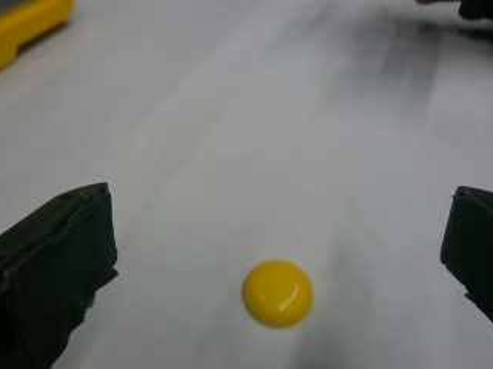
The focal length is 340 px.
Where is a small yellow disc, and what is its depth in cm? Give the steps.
Pixel: (276, 288)
Edges: (262, 263), (292, 324)
Size in the image = sqrt((292 - 262)^2 + (324 - 263)^2) = 68 px
Real size ≈ 2.8 cm
Depth = focal length * real size / size in the image = 340 * 2.8 / 68 = 14.0 cm
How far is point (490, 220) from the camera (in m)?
0.075
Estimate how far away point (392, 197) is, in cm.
18.1
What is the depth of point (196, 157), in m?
0.196
